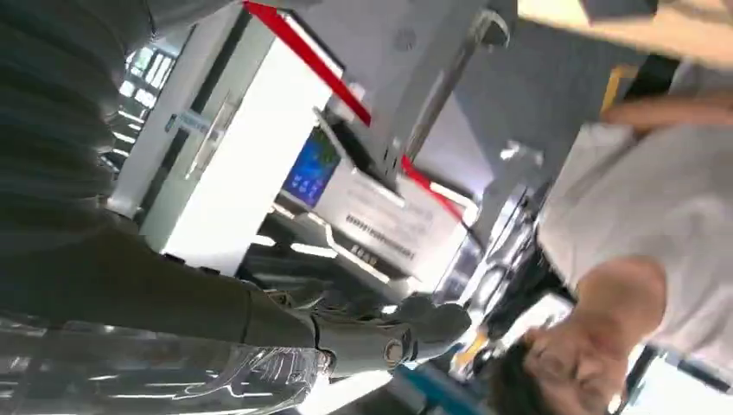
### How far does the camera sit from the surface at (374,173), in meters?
1.359

